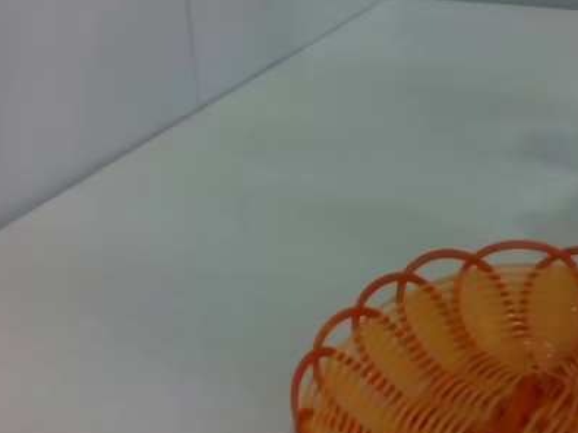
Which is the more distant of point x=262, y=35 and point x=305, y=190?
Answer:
Point x=262, y=35.
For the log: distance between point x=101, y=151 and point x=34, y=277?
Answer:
132mm.
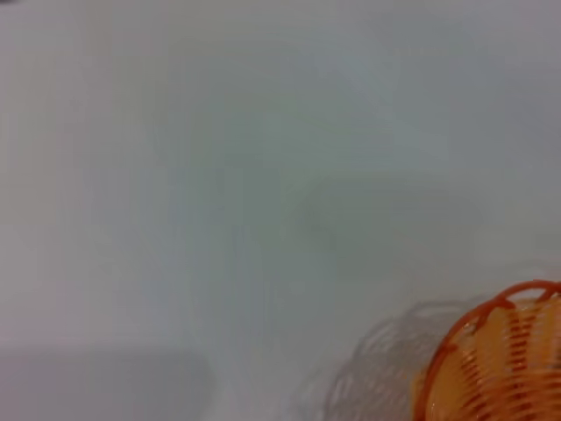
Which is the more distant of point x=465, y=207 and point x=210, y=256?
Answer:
Point x=465, y=207.
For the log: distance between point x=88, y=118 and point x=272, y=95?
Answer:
98mm.
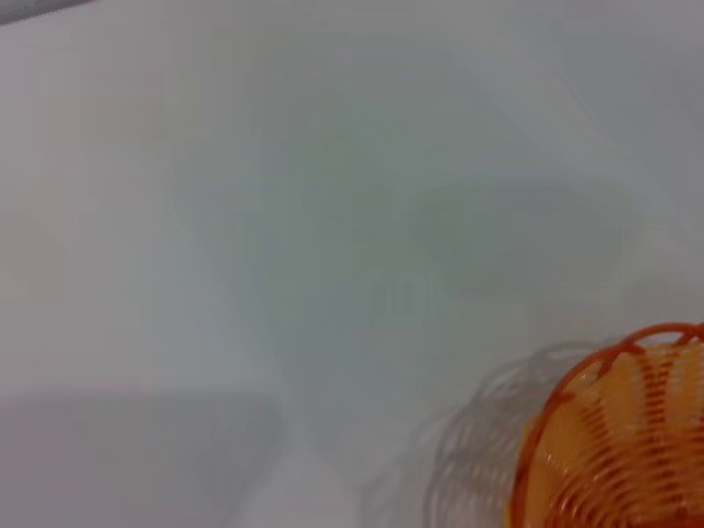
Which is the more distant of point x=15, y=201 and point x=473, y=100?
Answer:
Point x=473, y=100.
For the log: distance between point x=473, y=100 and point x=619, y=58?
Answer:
98mm.
